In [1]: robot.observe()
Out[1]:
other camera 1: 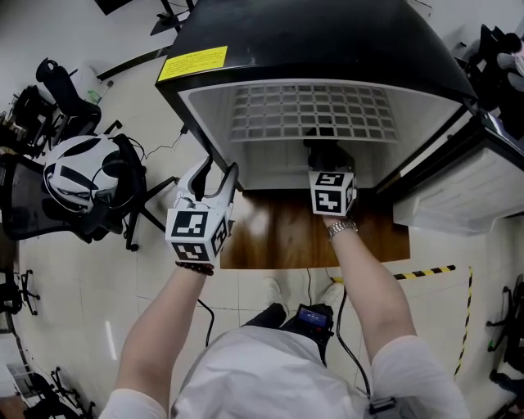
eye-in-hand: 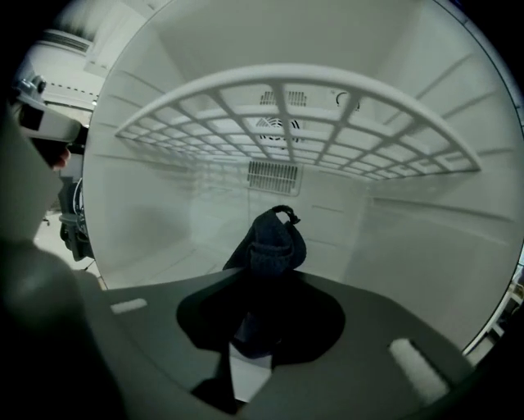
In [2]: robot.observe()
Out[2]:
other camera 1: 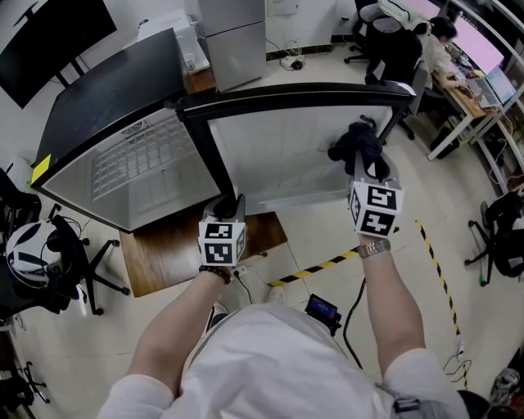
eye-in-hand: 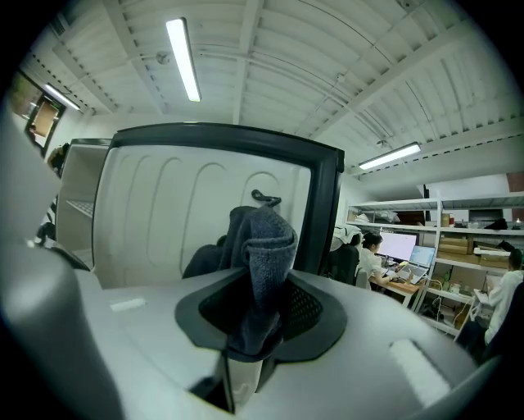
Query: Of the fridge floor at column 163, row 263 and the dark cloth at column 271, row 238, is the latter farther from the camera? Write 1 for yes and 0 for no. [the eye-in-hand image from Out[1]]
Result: 0
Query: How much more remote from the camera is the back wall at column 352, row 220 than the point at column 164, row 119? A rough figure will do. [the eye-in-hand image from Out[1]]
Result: 10 centimetres
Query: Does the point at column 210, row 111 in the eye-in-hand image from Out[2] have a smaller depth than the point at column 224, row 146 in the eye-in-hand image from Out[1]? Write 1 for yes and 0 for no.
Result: 0
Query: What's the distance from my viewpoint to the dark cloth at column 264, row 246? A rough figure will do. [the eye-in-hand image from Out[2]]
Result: 9 centimetres
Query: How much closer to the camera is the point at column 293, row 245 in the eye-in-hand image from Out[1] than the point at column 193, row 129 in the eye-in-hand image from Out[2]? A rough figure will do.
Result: 4 centimetres
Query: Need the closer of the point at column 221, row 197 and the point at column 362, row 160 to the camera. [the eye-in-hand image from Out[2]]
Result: The point at column 221, row 197
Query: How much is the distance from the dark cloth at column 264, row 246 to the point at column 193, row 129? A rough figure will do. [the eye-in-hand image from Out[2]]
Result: 16 centimetres
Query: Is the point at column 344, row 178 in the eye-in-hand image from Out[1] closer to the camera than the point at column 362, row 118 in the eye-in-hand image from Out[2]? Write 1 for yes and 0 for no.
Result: 1
